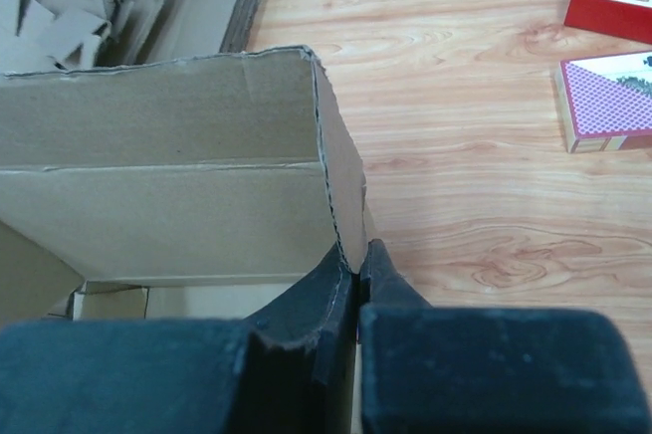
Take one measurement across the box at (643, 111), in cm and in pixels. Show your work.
Real size ≈ 6.8 cm
Edge pixels: (637, 52), (648, 147)
Size in the image = sqrt((648 - 637)^2 + (147 - 52)^2) = 96 px
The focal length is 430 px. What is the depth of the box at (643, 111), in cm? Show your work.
Depth = focal length * real size / size in the image = 430 * 6.8 / 96 = 30.5 cm
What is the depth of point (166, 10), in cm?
38.9
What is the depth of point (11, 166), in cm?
14.8
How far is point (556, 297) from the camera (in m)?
0.265
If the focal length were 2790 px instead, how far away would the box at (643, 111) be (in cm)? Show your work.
Depth = focal length * real size / size in the image = 2790 * 6.8 / 96 = 197.6 cm
